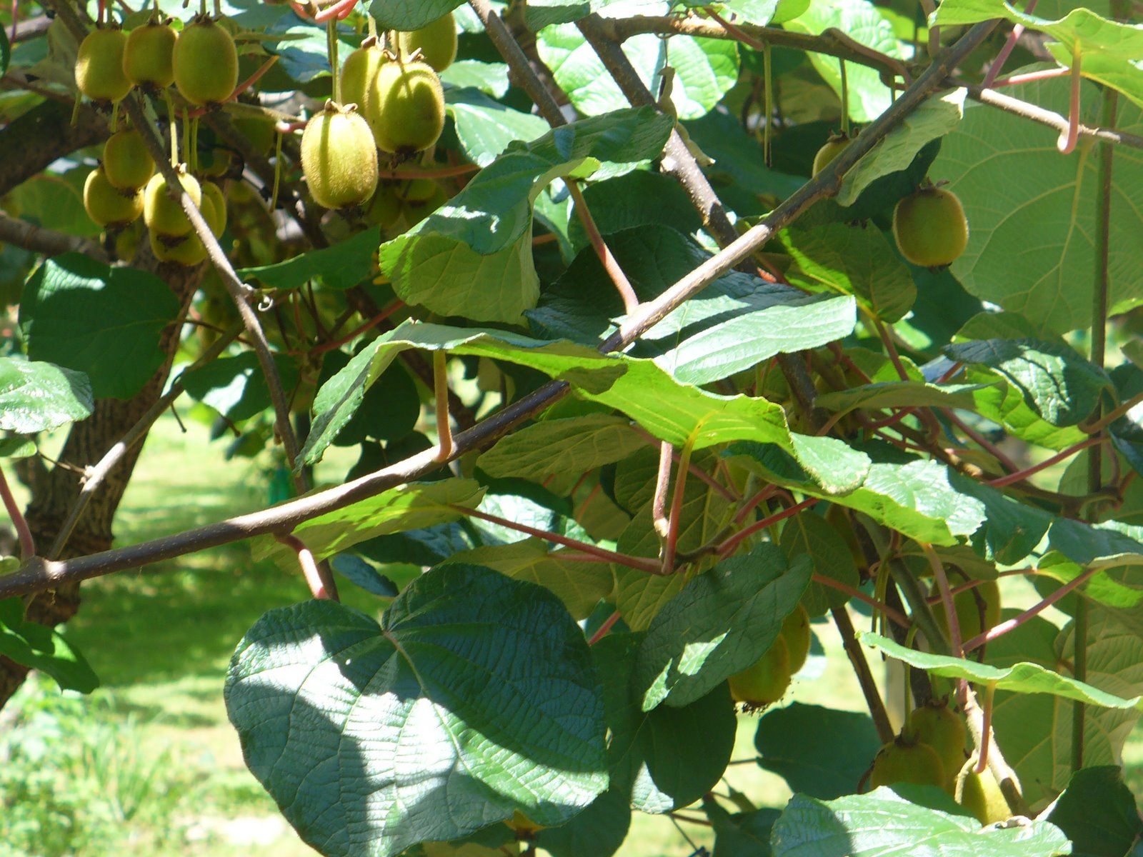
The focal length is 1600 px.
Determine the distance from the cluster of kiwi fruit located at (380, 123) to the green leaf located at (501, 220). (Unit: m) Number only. 0.17
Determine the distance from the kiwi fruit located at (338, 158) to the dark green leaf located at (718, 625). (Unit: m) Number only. 0.33
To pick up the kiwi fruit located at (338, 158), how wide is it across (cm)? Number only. 4
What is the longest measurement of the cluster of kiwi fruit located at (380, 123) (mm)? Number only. 127
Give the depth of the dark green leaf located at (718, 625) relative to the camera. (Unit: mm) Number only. 809
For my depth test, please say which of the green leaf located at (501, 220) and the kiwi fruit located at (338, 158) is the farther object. kiwi fruit
